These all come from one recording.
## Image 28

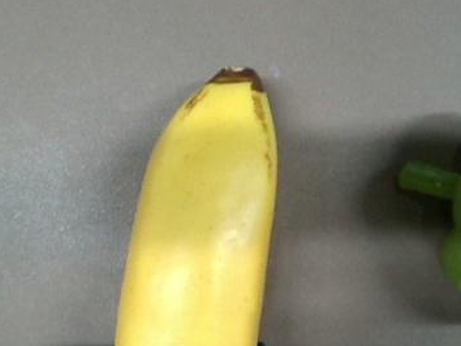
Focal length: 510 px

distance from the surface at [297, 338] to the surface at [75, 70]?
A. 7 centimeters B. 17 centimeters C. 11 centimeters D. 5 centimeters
C
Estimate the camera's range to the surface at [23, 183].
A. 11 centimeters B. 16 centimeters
B
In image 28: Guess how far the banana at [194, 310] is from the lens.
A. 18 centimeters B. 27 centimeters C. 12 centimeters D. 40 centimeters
C
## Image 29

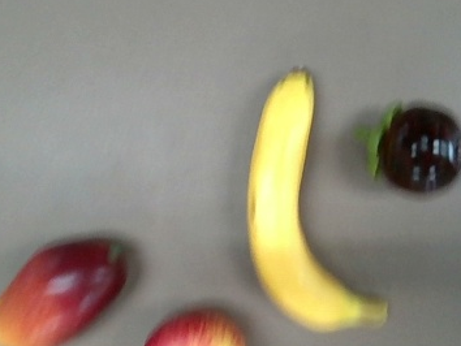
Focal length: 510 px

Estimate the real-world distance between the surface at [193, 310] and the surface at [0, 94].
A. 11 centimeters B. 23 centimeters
B
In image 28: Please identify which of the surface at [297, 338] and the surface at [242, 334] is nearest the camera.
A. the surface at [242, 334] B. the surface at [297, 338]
A
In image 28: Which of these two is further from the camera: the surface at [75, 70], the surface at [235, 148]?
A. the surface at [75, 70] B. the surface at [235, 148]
A
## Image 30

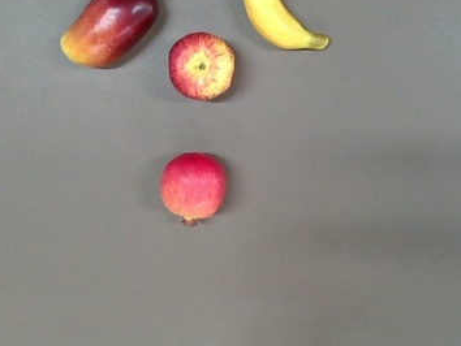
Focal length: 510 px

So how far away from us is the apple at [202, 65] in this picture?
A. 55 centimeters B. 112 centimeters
A
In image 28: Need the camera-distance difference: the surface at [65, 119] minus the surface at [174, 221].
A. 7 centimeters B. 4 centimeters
B
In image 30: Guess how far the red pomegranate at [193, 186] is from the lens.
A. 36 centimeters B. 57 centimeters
B
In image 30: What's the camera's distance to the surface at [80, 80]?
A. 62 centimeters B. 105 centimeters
A
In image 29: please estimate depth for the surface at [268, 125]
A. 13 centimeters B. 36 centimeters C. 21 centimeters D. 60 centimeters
B
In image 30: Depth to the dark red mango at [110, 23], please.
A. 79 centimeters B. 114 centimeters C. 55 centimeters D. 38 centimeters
C
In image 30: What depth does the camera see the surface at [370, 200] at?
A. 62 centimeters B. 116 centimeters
A
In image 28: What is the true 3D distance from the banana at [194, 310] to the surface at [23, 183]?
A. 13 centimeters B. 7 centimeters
B
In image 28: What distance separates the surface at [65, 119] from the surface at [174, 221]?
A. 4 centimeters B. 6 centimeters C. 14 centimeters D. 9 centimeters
B
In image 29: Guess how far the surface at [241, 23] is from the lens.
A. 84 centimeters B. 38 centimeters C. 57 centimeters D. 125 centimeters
B
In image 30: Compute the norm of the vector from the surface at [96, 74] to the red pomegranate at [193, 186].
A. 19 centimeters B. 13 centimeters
A
